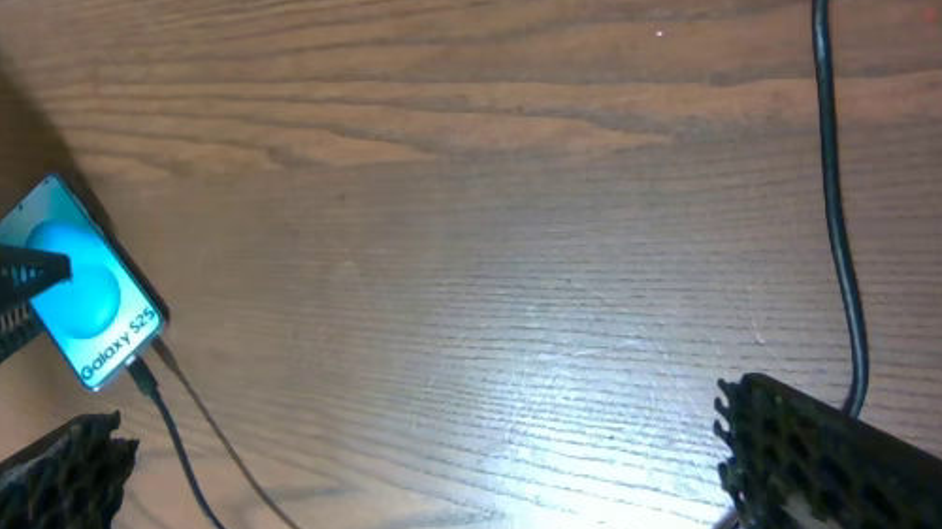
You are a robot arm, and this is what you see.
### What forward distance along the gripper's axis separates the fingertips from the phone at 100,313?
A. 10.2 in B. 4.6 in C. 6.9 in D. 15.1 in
A

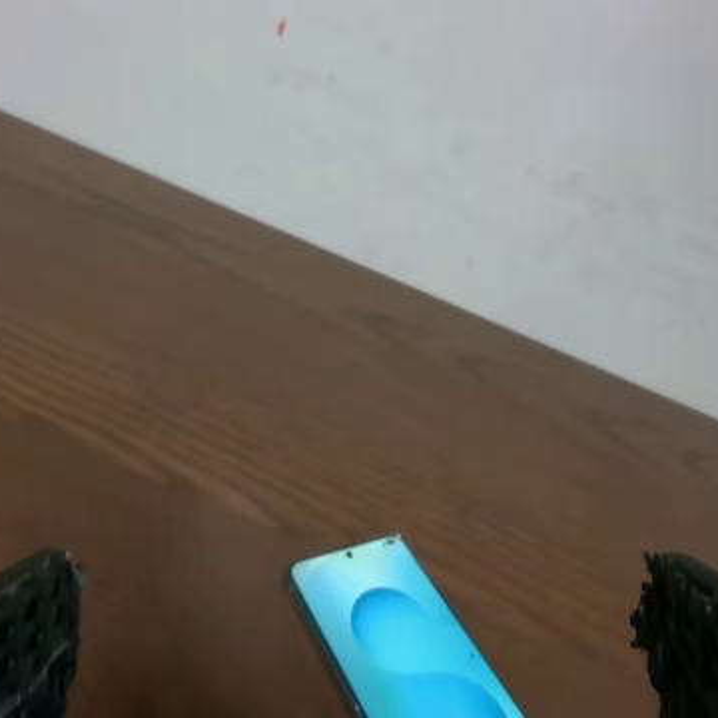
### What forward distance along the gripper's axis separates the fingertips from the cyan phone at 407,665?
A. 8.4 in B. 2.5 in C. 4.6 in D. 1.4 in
C

